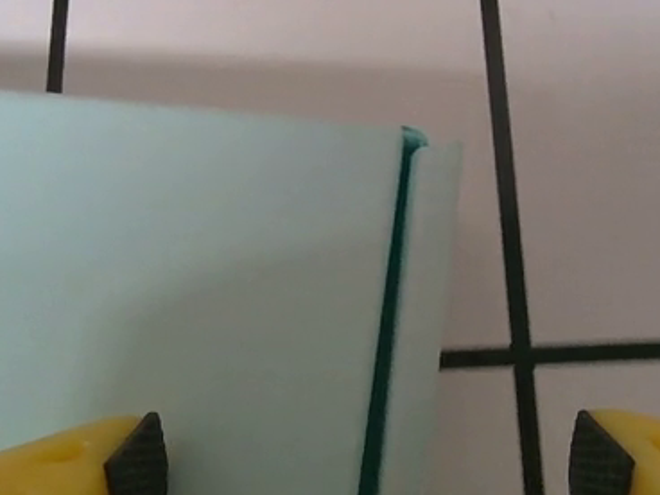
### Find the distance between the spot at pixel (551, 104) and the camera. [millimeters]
145 mm

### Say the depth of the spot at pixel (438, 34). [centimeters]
15.1 cm

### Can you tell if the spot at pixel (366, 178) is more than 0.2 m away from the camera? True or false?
false

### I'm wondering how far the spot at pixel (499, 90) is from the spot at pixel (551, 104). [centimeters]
1.1 cm

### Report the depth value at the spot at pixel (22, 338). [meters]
0.108 m

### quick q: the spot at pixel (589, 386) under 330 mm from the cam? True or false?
true

